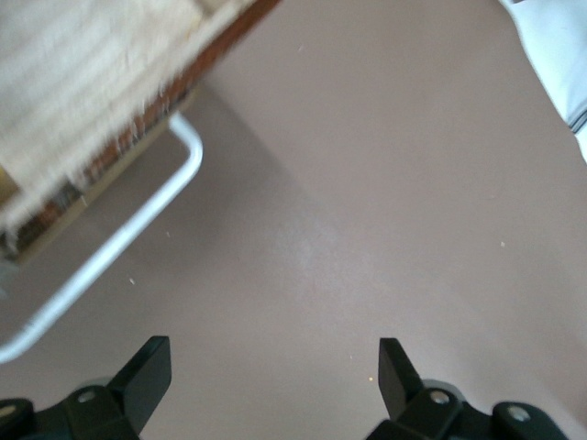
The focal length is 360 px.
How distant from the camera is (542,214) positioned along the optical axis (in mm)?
539

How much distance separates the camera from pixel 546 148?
52.9cm

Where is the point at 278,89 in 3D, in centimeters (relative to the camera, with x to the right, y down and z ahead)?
(-1.9, -14.2, 37.3)

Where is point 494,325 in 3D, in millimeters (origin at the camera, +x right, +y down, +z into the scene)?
(294, 151, 523)

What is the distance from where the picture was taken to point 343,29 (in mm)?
394

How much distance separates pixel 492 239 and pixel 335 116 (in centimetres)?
29.6

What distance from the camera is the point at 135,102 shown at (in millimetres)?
164

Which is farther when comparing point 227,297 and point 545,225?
point 545,225

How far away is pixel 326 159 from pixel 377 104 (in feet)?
0.31

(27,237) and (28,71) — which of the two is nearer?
(27,237)

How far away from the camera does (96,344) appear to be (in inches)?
13.09

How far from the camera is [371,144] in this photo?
421 mm

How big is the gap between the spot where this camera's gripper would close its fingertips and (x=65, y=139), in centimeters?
17.1

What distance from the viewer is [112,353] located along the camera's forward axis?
1.109ft

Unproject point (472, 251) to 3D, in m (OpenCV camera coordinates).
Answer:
(0.246, 0.039, 0.493)

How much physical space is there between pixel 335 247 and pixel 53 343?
0.962 ft

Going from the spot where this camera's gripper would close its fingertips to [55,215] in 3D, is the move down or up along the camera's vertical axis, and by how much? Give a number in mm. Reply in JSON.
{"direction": "up", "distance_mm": 66}

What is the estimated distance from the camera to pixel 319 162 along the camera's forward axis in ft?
1.31

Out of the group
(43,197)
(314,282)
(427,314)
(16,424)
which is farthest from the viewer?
(427,314)

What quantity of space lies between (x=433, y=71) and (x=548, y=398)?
56.4 cm

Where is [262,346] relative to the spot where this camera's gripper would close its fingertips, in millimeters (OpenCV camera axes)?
(-27, 74, 228)

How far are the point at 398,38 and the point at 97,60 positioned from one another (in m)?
0.34

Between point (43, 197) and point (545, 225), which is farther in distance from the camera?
point (545, 225)

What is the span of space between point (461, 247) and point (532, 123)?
0.22 metres

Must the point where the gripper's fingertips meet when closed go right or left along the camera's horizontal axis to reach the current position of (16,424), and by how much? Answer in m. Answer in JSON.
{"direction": "left", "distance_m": 0.067}

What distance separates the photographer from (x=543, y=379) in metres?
0.58

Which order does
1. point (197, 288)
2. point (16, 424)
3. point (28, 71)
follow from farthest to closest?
point (197, 288) → point (28, 71) → point (16, 424)
